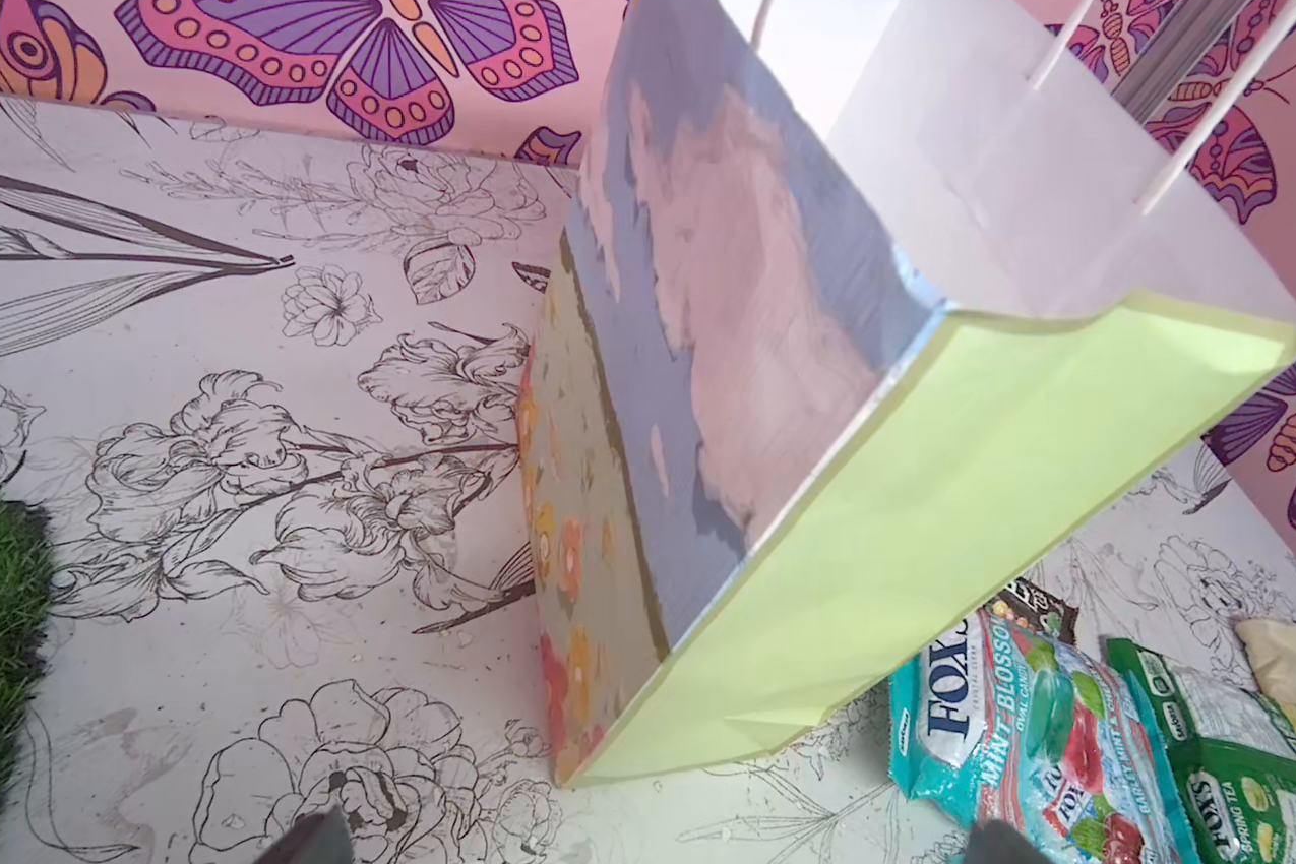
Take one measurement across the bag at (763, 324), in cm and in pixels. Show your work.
True size ≈ 19.4 cm
Edge pixels: (600, 114), (980, 603)
Size in pixels = sqrt((980 - 600)^2 + (603 - 114)^2) = 619 px
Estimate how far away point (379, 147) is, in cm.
51.3
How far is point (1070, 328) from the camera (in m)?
0.12
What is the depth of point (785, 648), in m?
0.21
